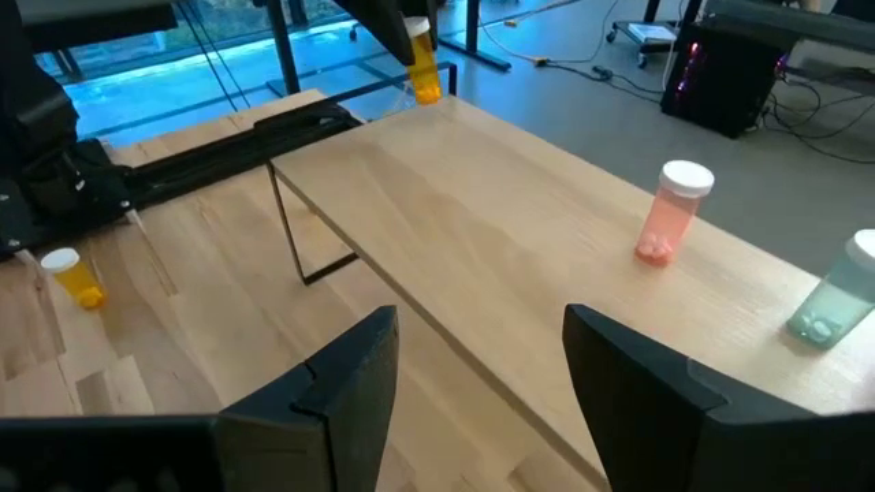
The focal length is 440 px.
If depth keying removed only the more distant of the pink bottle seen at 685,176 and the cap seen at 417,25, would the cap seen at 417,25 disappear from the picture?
Yes

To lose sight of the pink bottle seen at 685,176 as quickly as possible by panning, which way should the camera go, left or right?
Left

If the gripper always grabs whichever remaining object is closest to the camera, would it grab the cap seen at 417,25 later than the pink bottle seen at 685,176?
Yes

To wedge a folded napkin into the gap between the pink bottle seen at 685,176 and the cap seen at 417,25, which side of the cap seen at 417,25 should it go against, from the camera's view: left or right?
Right

